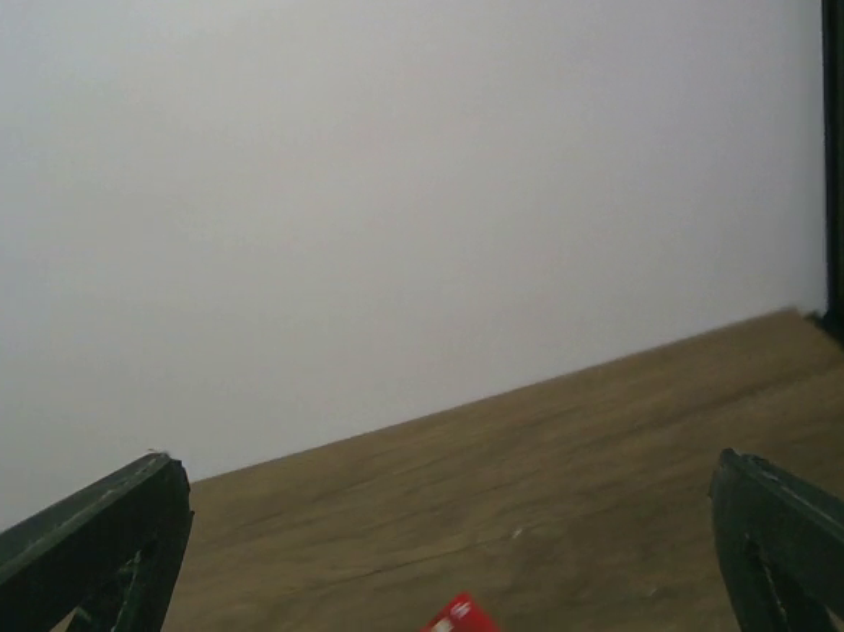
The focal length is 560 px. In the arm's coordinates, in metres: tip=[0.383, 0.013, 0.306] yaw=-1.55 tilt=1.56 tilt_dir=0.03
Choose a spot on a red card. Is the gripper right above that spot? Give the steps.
Red card: pixel (463, 606)
Where the gripper would land: below the image
Error right in the image ≈ -0.089 m
Error up in the image ≈ 0.181 m
Image right, in the arm's axes = (cos(yaw), sin(yaw)) = (cos(-1.55), sin(-1.55)) = (0.021, -1.000)
Image up, in the arm's axes = (-sin(yaw), cos(yaw)) = (1.000, 0.021)
Move = error right * image right + error up * image up = -0.089 * (0.021, -1.000) + 0.181 * (1.000, 0.021) = (0.179, 0.093) m
Goal = tip + move = (0.383, 0.013) + (0.179, 0.093) = (0.562, 0.106) m
Distance to move = sqrt(0.179^2 + 0.093^2) = 0.202 m
Lined up (within 0.02 m)? 0.202 >= 0.02, so no
